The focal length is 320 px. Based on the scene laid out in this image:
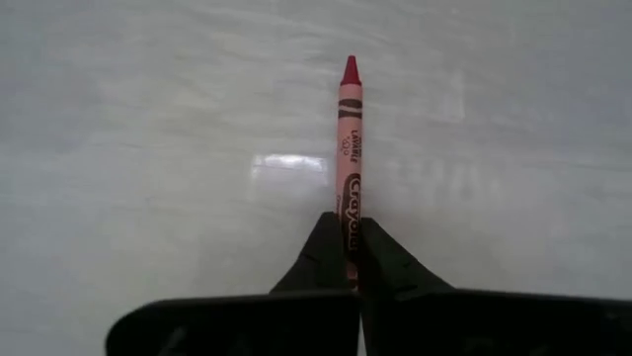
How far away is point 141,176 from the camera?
100mm

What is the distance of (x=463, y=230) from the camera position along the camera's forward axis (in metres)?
0.094

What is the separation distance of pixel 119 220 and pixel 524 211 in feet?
0.406

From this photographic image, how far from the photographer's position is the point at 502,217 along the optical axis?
95mm

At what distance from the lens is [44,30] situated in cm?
10.7

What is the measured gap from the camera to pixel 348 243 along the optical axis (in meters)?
0.091

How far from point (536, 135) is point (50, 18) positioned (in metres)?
0.163

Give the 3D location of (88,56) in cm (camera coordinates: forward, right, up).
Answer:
(10.5, -7.7, 4.1)

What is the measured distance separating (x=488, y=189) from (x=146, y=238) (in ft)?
0.345

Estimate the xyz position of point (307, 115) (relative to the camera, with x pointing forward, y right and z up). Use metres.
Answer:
(0.098, -0.003, 0.020)

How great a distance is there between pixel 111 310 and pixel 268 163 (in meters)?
0.066

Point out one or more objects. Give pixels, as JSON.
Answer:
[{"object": "red crayon", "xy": [350, 148]}]

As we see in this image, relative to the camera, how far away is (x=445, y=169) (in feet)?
0.316

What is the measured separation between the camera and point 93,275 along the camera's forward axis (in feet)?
0.321

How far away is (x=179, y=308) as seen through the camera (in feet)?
0.113
